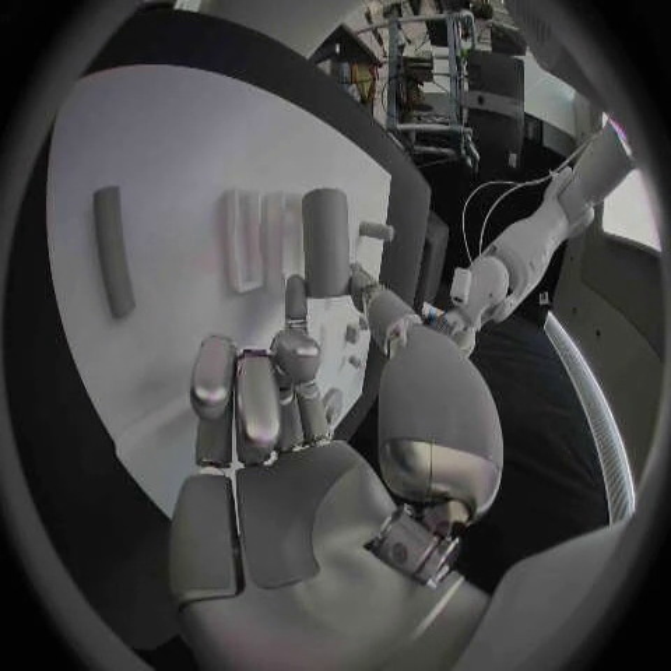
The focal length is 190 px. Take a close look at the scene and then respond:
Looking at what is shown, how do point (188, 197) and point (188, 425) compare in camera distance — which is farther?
point (188, 425)

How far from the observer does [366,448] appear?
70.9 cm

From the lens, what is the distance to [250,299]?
140mm

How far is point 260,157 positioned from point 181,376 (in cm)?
13.8

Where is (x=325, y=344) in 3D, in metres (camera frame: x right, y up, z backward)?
(-0.007, -0.011, -0.244)

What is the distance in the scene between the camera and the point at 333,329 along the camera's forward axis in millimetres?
252

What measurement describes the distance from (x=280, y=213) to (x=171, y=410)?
14.9 centimetres

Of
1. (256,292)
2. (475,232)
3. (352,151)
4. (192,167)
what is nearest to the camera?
(192,167)

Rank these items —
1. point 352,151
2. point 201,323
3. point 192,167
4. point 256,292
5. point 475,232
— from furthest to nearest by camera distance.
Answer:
point 475,232
point 352,151
point 256,292
point 201,323
point 192,167

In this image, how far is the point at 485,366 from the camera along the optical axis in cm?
111.7

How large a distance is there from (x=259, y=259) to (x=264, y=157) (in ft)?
0.207

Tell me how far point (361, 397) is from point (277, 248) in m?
0.394

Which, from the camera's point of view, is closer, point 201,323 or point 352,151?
point 201,323

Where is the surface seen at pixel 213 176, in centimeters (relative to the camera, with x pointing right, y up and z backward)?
(-7.4, 7.9, -8.8)

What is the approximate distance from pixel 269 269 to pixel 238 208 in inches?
1.89

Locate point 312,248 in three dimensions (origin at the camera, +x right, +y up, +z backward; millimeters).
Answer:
(-13, 49, -127)

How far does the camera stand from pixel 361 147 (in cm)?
19.5

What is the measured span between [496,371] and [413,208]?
52.10 inches

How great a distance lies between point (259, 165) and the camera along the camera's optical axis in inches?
4.30

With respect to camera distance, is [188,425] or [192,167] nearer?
[192,167]

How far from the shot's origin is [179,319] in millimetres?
97

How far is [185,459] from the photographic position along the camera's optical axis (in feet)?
0.376

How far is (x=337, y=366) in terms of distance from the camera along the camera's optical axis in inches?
11.63
